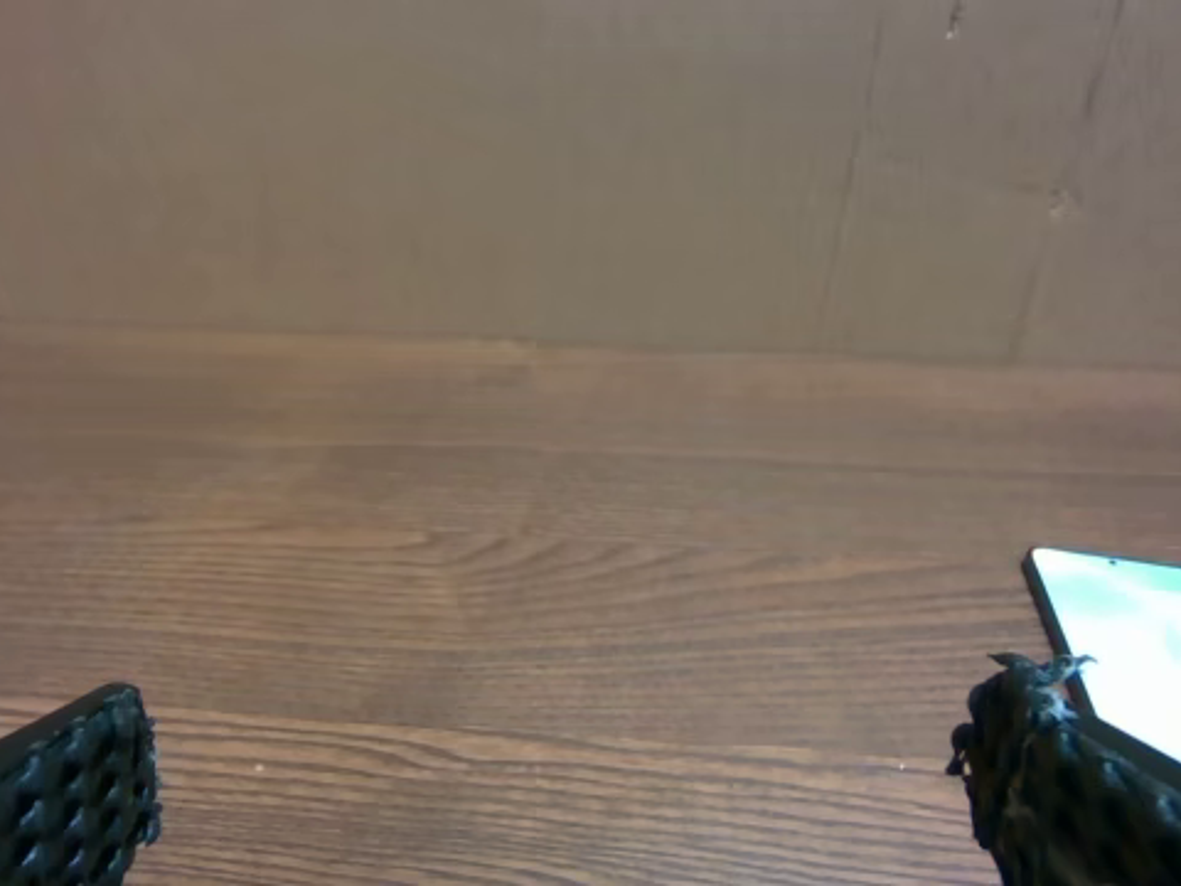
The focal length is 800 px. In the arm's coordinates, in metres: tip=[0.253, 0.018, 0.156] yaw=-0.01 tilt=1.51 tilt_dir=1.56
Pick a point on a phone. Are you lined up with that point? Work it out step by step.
Phone: pixel (1179, 685)
Spot straight below the gripper: below the image
Error right in the image ≈ 0.258 m
Error up in the image ≈ 0.160 m
Image right, in the arm's axes = (cos(yaw), sin(yaw)) = (cos(-0.01), sin(-0.01)) = (1.000, -0.010)
Image up, in the arm's axes = (-sin(yaw), cos(yaw)) = (0.010, 1.000)
Move = error right × image right + error up × image up = 0.258 × (1.000, -0.010) + 0.160 × (0.010, 1.000) = (0.260, 0.157) m
New position = tip + move = (0.253, 0.018) + (0.260, 0.157) = (0.513, 0.175) m
Length of the move = √(0.260² + 0.157²) = 0.304 m
Lined up (within 0.02 m)? 0.304 ≥ 0.02, so no
